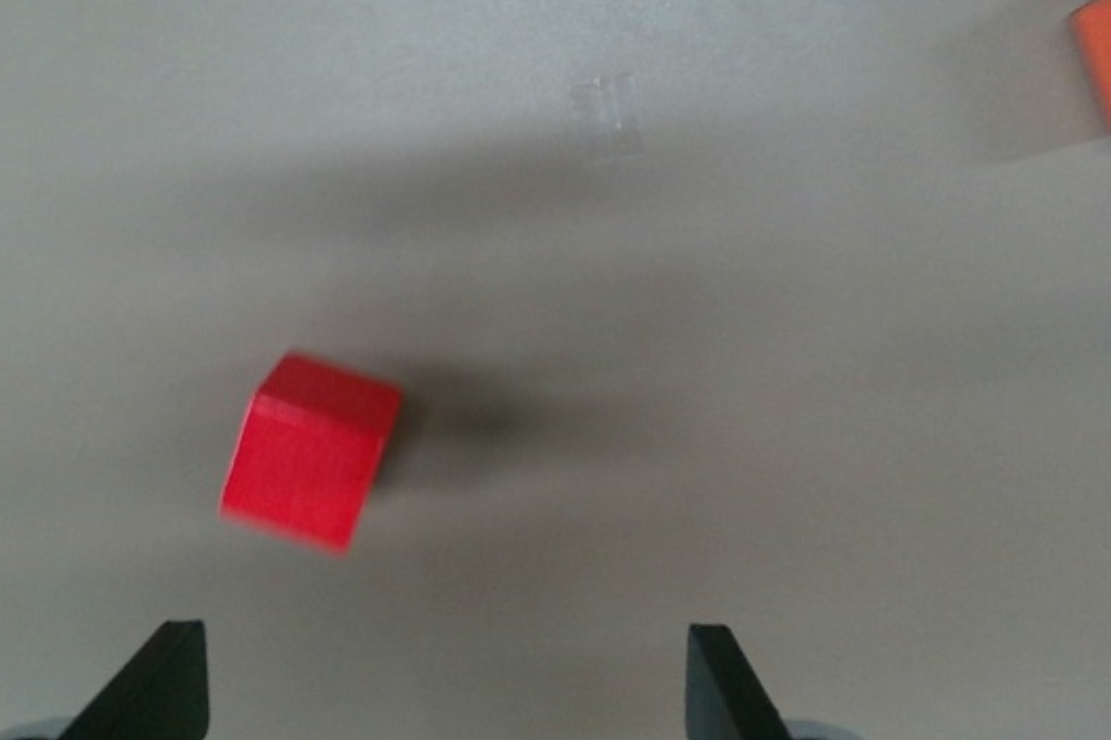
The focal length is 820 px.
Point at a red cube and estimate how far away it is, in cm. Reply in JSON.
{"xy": [308, 450], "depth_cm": 28.9}
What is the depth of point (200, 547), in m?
0.353
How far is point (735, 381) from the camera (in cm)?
32.7
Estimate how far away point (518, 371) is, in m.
0.326
